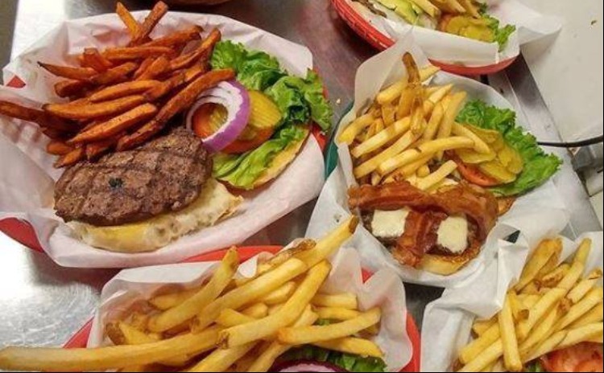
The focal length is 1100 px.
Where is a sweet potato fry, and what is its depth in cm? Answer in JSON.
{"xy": [175, 107], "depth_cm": 76.9}
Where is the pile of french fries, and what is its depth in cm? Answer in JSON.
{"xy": [411, 133], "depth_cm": 76.3}
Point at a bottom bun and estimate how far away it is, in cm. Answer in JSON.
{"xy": [162, 223], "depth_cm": 74.0}
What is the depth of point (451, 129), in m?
0.783
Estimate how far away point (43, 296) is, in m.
0.753
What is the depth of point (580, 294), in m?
0.630
